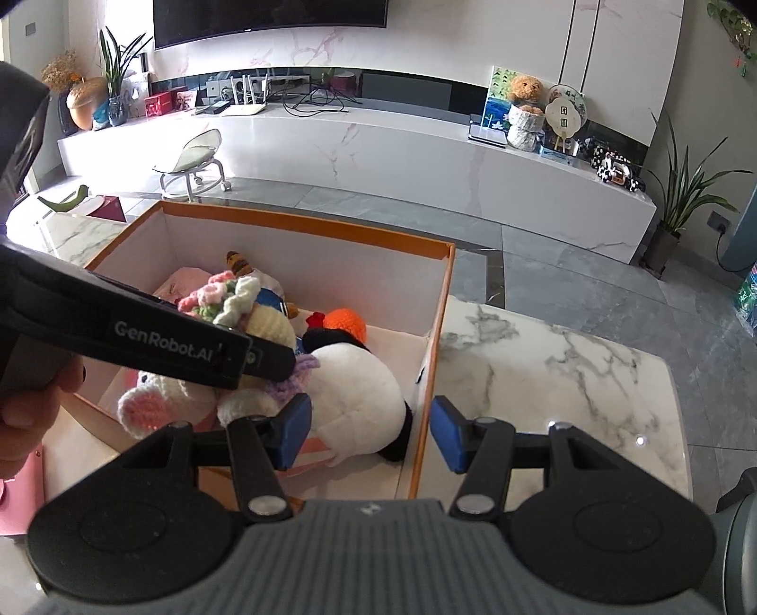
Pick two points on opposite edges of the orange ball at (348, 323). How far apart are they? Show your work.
True size ≈ 3.8 cm
Endpoints: (326, 314), (366, 331)
Size in pixels = sqrt((366 - 326)^2 + (331 - 314)^2) = 43 px
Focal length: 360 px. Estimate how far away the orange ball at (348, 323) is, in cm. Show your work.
Depth = focal length * true size / size in pixels = 360 * 3.8 / 43 = 31.8 cm
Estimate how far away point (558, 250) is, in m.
1.232
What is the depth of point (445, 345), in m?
0.348
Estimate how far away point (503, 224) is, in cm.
131.2
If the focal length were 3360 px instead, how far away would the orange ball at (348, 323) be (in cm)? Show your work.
Depth = focal length * true size / size in pixels = 3360 * 3.8 / 43 = 296.9 cm
